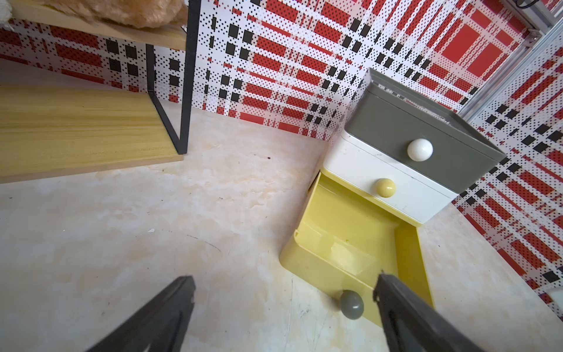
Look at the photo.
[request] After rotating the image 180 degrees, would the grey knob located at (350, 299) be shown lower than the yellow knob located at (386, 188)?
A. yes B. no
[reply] B. no
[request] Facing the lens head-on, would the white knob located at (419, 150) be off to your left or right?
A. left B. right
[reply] A. left
